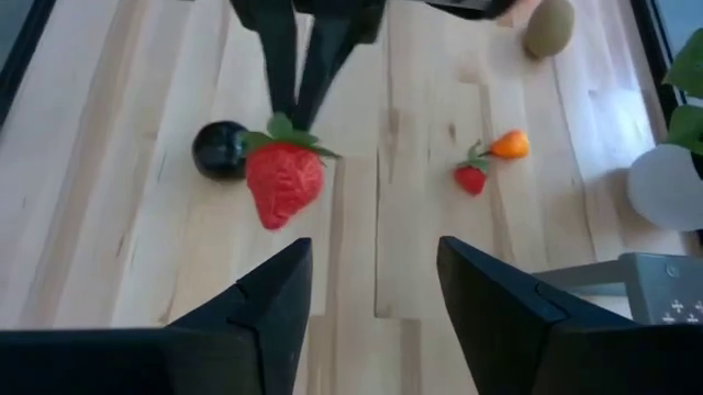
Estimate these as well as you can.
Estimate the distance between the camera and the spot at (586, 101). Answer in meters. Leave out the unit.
0.433
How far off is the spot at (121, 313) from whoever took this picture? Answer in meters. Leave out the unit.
0.298
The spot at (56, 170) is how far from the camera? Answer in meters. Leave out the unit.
0.329
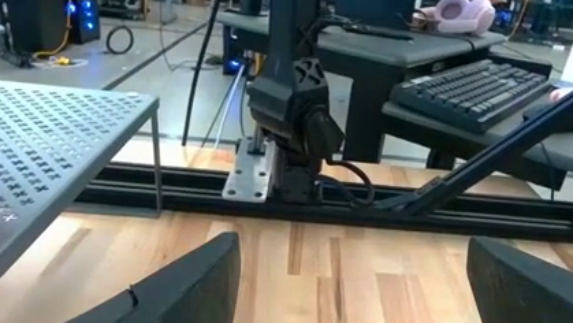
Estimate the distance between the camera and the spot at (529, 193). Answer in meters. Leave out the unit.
0.614
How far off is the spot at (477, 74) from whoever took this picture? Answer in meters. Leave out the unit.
0.842
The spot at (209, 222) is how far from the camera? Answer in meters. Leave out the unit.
0.495
